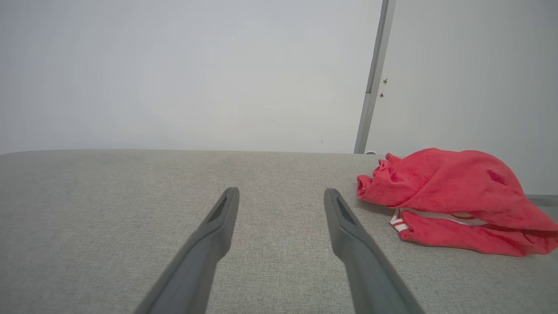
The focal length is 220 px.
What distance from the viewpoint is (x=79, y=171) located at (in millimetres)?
368

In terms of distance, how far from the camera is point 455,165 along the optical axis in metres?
0.258

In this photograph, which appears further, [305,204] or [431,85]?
[431,85]

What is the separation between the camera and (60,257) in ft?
0.702

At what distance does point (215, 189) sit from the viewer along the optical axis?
0.308 m

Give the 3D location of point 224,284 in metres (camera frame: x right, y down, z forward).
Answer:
(-0.048, 0.114, 0.194)

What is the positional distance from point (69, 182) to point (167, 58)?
339 mm

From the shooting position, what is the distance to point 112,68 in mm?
523

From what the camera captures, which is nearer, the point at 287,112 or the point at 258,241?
the point at 258,241

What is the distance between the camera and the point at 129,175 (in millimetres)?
342

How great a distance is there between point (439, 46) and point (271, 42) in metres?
0.449

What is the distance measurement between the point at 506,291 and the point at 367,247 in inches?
9.63

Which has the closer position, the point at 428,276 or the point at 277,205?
the point at 428,276

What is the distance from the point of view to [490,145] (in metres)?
0.682

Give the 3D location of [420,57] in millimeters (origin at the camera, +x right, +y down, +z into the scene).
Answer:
(386, -271, 571)

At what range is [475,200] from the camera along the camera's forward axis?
23.2 centimetres

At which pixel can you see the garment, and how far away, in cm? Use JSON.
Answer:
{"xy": [454, 198], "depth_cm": 23.7}

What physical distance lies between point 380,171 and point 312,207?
97mm
